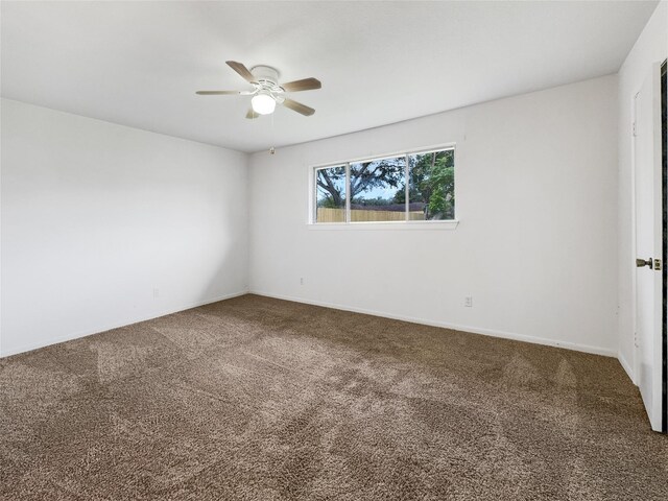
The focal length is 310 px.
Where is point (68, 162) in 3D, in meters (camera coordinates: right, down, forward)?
(-2.92, -0.97, 3.43)

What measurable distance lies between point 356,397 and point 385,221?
8.14ft

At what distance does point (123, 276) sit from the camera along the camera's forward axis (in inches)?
155

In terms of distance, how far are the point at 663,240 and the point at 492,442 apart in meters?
1.49

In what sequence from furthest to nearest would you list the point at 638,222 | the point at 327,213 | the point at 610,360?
the point at 327,213
the point at 610,360
the point at 638,222

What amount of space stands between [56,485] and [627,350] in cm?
377

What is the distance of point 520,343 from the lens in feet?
10.3

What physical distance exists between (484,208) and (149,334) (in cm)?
399

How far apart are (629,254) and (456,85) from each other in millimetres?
1979

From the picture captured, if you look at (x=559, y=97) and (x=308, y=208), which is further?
(x=308, y=208)

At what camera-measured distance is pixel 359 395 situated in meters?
2.22

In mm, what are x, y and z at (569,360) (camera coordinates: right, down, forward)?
(2052, 960, 2721)

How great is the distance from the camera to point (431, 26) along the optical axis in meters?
2.00

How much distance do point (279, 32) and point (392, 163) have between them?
7.80 ft

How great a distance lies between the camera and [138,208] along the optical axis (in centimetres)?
407

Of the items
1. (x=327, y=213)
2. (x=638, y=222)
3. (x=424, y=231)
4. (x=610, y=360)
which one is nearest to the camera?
(x=638, y=222)

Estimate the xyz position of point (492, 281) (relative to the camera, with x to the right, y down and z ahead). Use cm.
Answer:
(169, 33, 334)

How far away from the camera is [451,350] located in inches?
118

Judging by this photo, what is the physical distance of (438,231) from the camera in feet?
12.0

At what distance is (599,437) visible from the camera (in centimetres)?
174

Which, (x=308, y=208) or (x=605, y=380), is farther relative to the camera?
(x=308, y=208)

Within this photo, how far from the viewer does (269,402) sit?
2.13 metres

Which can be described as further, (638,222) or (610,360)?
(610,360)
